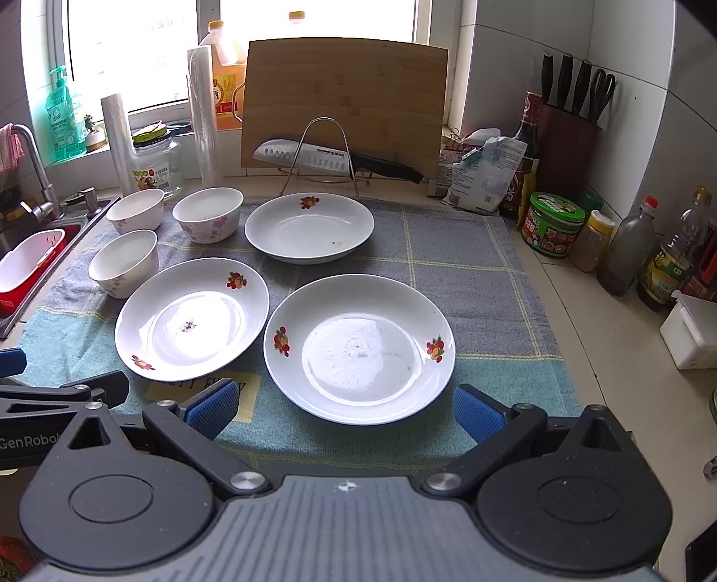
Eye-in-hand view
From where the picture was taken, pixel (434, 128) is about 496mm away.
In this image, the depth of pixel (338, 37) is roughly 428mm.
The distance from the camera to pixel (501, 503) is 45mm.
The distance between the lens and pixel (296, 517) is 46mm.
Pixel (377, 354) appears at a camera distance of 322mm.
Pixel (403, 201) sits 578mm from the camera.
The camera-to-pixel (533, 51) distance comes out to 419mm.
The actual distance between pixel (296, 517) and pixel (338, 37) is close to 619mm.
